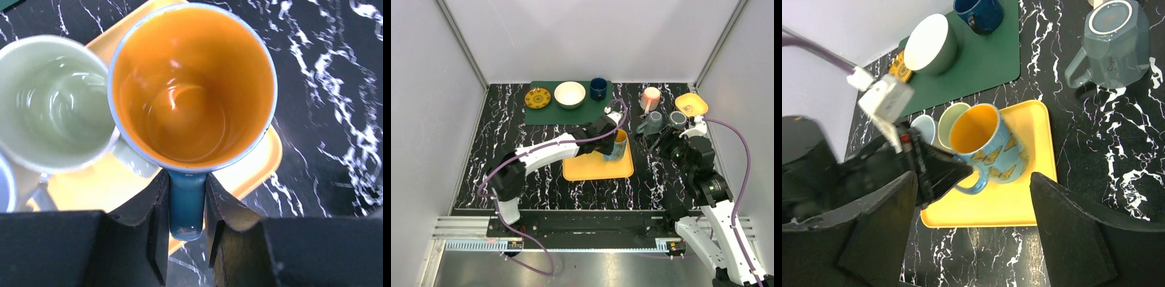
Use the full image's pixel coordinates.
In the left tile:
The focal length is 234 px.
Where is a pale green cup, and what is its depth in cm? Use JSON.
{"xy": [56, 101], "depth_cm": 22.1}
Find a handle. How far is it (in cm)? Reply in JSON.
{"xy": [186, 200], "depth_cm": 13.3}
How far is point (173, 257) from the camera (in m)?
0.275
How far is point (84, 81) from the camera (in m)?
0.224
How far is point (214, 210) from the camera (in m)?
0.084
